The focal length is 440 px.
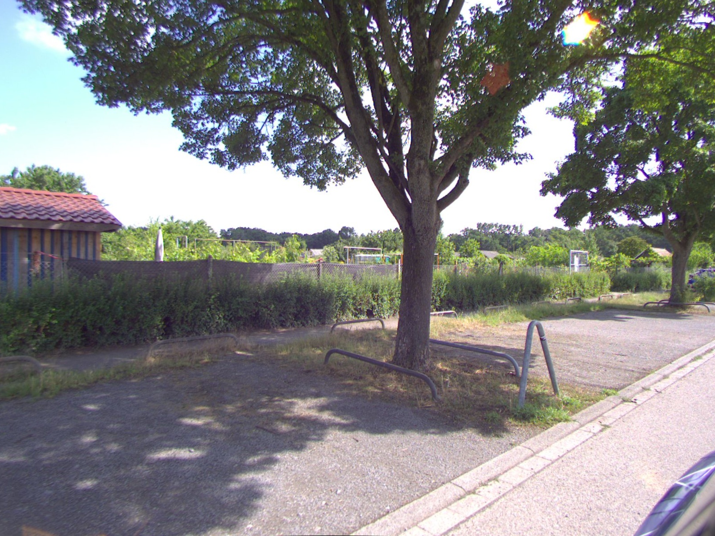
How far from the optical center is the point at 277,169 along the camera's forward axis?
944 centimetres

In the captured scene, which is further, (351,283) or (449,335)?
(351,283)

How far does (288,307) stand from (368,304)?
285cm

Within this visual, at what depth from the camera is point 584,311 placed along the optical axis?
48.2 feet

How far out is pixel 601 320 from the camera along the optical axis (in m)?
12.6

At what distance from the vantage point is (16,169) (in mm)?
37576

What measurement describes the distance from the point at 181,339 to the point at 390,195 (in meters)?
5.12

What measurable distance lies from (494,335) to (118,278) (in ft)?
24.6

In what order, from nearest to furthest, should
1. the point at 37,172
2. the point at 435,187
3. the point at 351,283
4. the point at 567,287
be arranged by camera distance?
the point at 435,187
the point at 351,283
the point at 567,287
the point at 37,172

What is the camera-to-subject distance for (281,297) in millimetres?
10234

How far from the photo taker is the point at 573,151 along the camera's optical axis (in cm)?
1572

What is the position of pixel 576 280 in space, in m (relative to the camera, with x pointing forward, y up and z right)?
(21.77, -0.56, 10.37)

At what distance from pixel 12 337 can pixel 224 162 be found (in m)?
4.52

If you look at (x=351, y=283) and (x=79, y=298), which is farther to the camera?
(x=351, y=283)

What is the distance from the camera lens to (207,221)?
135 ft

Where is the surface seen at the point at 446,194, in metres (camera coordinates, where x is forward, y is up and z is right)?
(6.06, 0.95, 1.19)

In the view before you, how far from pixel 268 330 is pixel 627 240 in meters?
53.1

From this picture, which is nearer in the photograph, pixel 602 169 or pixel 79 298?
pixel 79 298

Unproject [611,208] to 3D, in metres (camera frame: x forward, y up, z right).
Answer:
(19.17, 2.39, 10.60)

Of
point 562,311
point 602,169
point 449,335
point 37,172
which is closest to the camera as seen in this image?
point 449,335

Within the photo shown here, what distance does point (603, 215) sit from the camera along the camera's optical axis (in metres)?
18.5

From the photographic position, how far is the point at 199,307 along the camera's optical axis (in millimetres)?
8838

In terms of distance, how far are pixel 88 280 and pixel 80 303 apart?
1.79 feet
